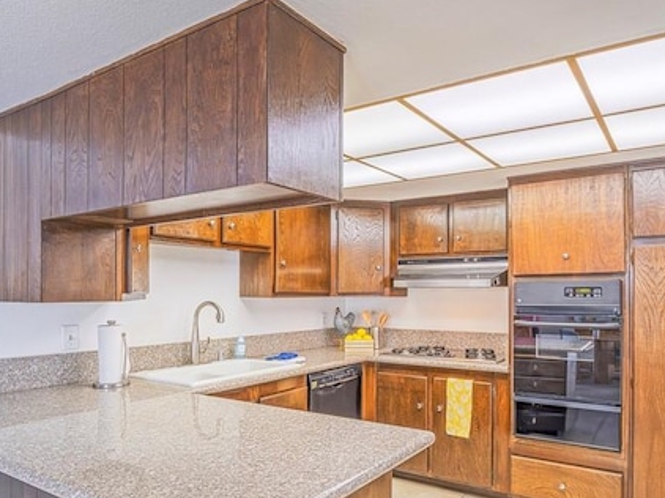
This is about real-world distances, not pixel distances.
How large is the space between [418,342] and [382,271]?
713 mm

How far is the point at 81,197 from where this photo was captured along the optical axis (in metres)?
1.89

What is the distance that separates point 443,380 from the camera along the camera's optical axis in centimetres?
337

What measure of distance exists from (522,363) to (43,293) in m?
2.65

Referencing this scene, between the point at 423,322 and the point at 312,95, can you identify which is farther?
the point at 423,322

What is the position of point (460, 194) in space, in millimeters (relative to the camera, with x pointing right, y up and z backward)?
(983, 403, -3720)

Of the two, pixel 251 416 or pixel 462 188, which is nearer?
pixel 251 416

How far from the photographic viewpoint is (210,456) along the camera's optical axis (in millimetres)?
1380

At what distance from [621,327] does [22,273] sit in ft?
10.0

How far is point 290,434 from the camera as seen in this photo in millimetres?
1574

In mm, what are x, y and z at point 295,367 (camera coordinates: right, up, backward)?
(-223, -748, -3043)

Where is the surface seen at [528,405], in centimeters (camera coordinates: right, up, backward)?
(126, -101, -300)

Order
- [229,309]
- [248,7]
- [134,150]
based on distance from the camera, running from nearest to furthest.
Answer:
[248,7]
[134,150]
[229,309]

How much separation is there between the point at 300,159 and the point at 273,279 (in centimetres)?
206

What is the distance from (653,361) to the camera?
263 cm

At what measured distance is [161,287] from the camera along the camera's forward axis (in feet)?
9.91

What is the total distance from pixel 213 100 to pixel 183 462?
1.01 metres

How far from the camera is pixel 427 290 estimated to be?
414cm

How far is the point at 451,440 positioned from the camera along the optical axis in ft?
10.8

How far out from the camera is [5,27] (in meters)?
1.57

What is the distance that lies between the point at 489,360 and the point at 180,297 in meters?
2.18

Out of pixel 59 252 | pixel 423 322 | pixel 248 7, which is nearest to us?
pixel 248 7
